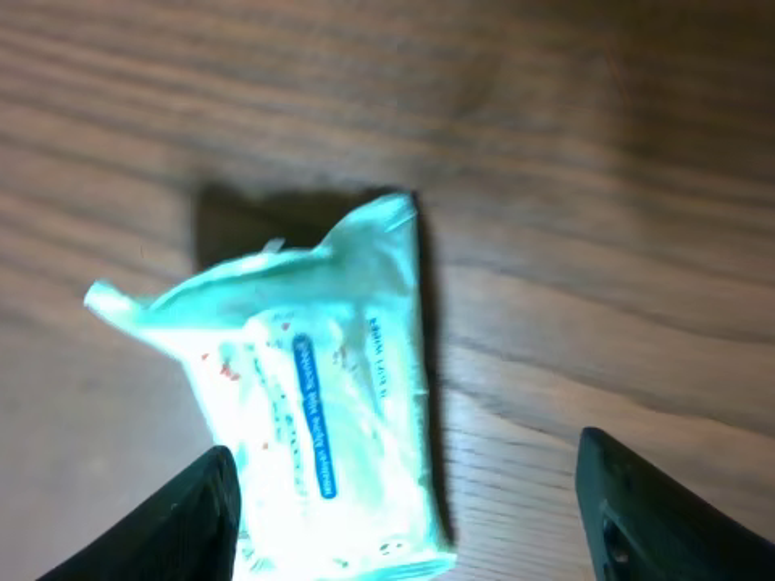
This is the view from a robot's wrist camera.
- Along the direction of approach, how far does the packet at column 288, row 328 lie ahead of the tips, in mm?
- That'd be 41mm.
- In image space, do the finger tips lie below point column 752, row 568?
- No.
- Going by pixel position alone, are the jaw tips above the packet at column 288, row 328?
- No.
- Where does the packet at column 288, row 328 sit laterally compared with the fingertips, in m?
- Close to 0.026m left.
